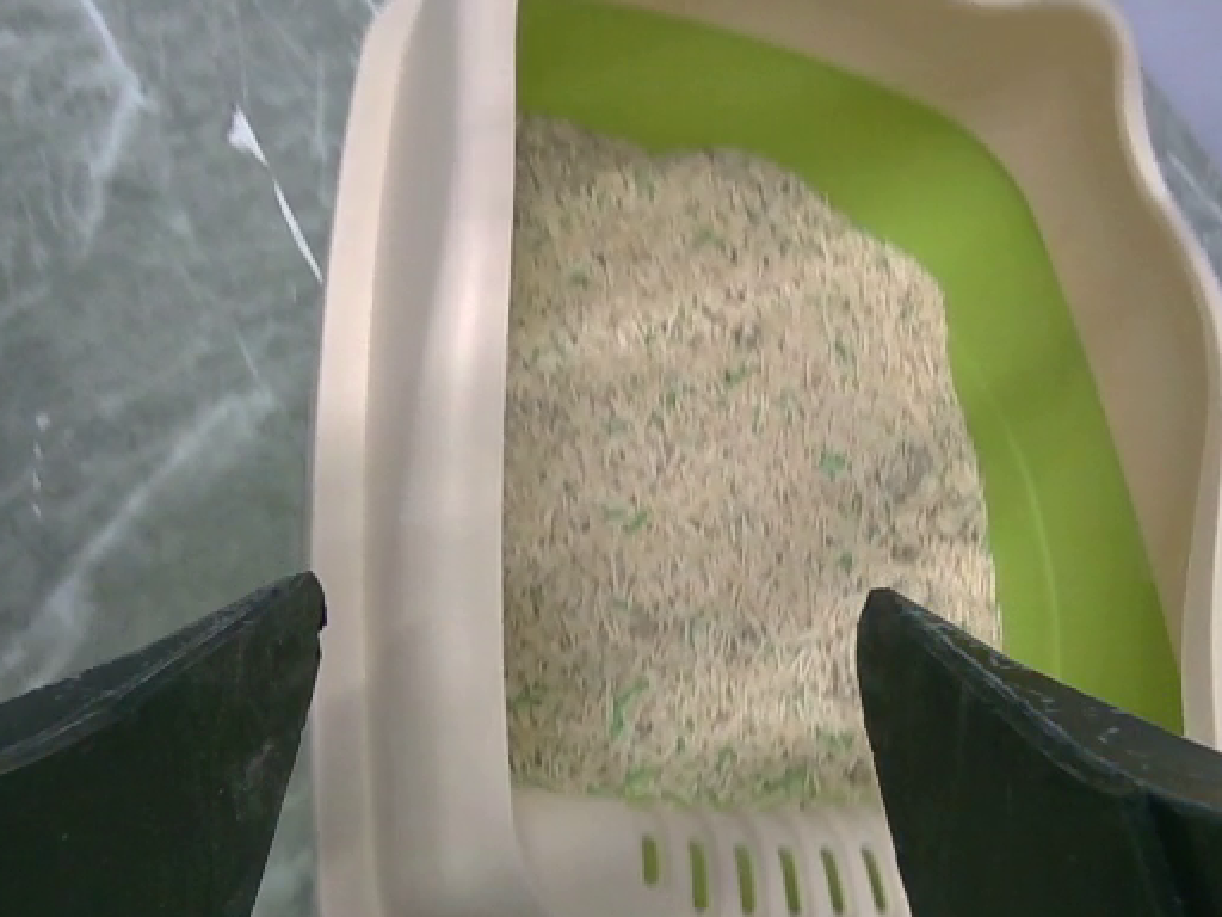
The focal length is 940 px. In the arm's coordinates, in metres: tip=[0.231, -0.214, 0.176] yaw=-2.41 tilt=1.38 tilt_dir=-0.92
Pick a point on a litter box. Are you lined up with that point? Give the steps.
Litter box: at (958, 111)
Spot straight below the gripper: (518, 669)
Error right in the image ≈ 0.172 m
Error up in the image ≈ 0.257 m
Image right, in the arm's axes = (cos(yaw), sin(yaw)) = (cos(-2.41), sin(-2.41)) = (-0.744, -0.668)
Image up, in the arm's axes = (-sin(yaw), cos(yaw)) = (0.668, -0.744)
Move = error right × image right + error up × image up = 0.172 × (-0.744, -0.668) + 0.257 × (0.668, -0.744) = (0.044, -0.306) m
Target = tip + move = (0.231, -0.214) + (0.044, -0.306) = (0.275, -0.520) m
Distance to move = √(0.044² + (-0.306)²) = 0.309 m
Lined up (within 0.02 m)? 0.309 ≥ 0.02, so no
